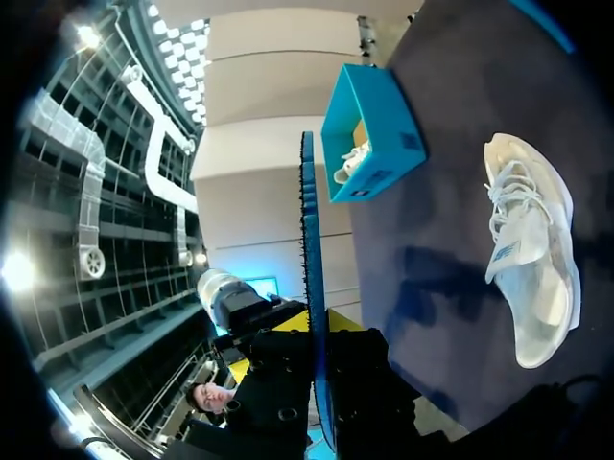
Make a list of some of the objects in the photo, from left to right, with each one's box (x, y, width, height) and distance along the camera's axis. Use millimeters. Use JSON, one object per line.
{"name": "blue shoe box", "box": [321, 64, 105, 139], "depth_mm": 373}
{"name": "white sneaker", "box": [334, 141, 36, 44], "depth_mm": 528}

